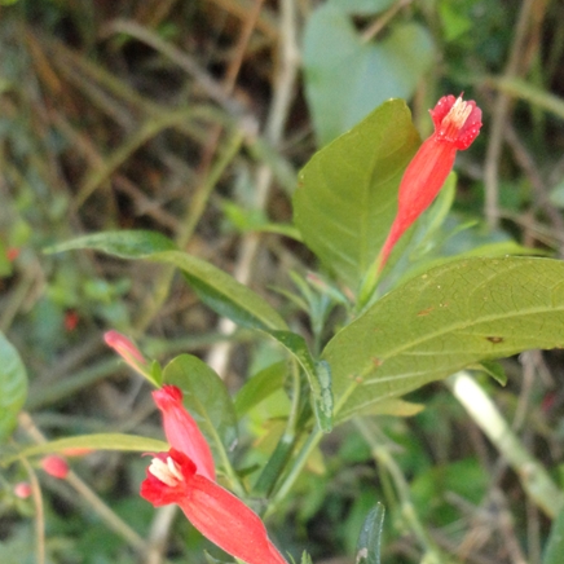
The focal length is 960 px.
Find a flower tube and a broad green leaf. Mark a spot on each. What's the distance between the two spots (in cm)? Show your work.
Flower tube: pixel (432, 163), depth ≈ 12.9 cm
Broad green leaf: pixel (221, 300), depth ≈ 14.1 cm
Gap in the image plane ≈ 3.4 cm
Depth gap = 14.1 − 12.9 = 1.2 cm
Straight-line distance = √(gap in the image plane² + depth gap²) = √(3.4² + 1.2²) = 3.6 cm
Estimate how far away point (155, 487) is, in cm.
12.0
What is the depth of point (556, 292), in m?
0.11
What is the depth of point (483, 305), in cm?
11.3
